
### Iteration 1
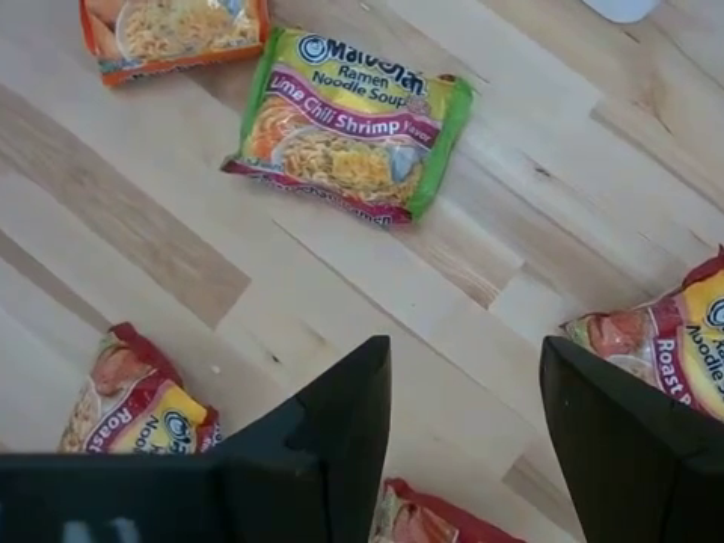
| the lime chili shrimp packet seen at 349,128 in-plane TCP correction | 6 cm to the left, 3 cm up |

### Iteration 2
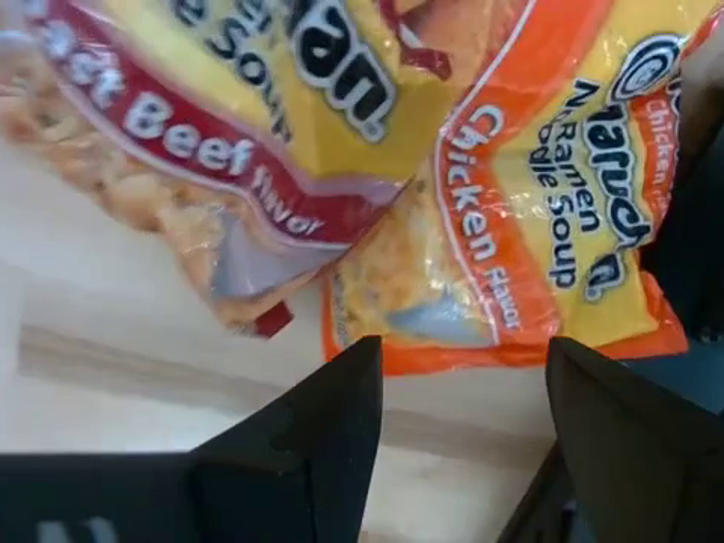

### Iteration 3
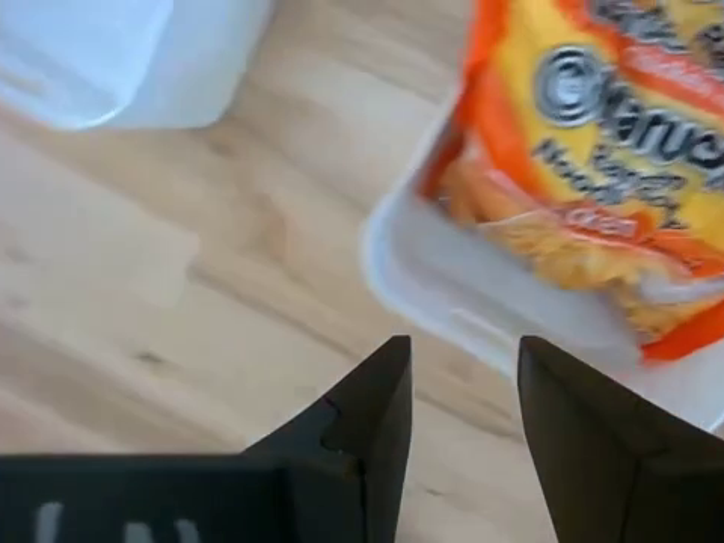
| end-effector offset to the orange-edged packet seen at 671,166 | 7 cm to the right, 3 cm up, 6 cm forward |
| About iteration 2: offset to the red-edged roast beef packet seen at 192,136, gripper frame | 6 cm to the left, 5 cm up, 1 cm forward |
